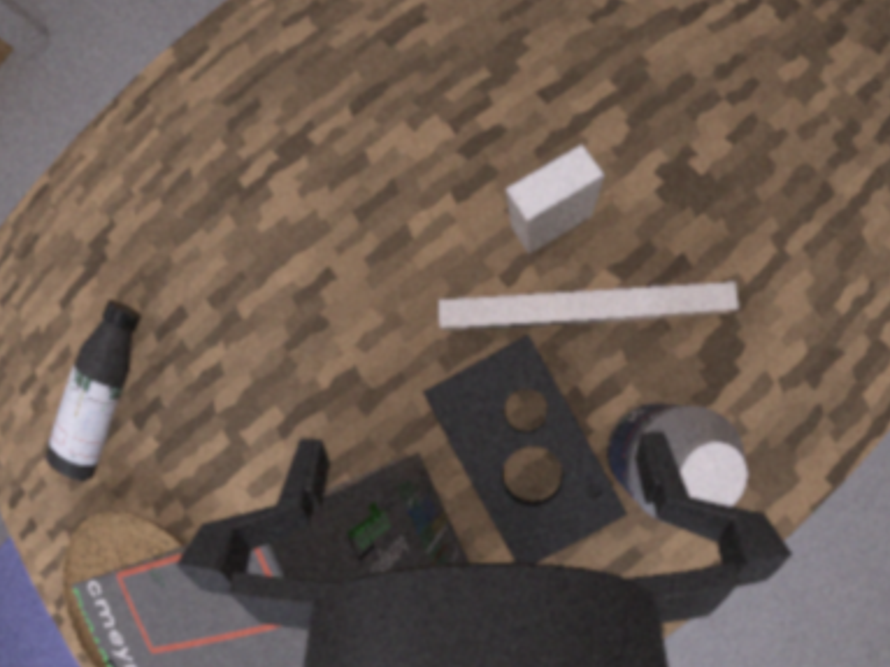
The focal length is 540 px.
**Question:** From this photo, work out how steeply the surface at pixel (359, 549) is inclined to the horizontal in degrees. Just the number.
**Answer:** 90

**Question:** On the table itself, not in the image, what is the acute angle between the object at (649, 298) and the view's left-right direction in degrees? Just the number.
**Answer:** 2

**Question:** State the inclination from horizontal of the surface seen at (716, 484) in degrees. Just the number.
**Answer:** 0

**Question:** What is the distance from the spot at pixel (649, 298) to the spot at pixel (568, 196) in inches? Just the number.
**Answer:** 3.3

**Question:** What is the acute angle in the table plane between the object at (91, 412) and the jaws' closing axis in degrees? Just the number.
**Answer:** 64

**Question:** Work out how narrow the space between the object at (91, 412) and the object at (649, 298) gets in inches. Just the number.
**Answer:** 9.1

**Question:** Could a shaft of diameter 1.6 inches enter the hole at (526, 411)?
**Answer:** No.

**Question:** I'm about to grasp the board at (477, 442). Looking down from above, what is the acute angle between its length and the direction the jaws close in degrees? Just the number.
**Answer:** 63

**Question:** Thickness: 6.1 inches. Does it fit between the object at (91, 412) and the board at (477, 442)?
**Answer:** Yes.

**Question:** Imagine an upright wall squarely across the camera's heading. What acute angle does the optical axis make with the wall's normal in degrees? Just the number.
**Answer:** 79

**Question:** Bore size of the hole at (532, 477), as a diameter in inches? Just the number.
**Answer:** 1.4

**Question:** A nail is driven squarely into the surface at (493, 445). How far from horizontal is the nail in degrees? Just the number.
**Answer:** 90

